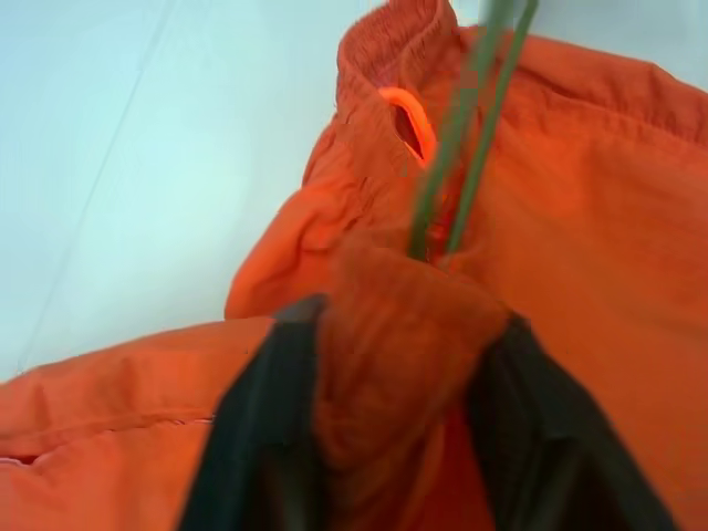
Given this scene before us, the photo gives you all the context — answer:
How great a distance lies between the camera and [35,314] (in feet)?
0.814

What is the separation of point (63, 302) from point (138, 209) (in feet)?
0.221

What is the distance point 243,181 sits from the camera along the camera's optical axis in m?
0.242

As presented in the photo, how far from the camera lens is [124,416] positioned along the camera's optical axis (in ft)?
0.345

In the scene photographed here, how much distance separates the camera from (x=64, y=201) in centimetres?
28.0

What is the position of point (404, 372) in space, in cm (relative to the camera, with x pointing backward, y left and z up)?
(-6.4, -0.7, -1.6)

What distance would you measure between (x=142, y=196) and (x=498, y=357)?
0.255 metres

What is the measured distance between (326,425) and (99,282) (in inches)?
9.06

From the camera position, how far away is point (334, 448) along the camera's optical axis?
63 mm

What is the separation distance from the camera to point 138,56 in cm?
32.2

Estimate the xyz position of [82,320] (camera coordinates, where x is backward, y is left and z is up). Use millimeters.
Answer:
(-237, 149, -30)

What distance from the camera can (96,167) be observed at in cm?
28.5

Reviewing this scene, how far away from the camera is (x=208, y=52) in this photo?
30.0 cm

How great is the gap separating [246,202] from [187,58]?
0.146m

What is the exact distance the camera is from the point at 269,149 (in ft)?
0.802

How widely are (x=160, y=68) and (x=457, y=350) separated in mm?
327

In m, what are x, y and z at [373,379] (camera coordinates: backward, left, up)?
(-0.064, -0.003, -0.017)
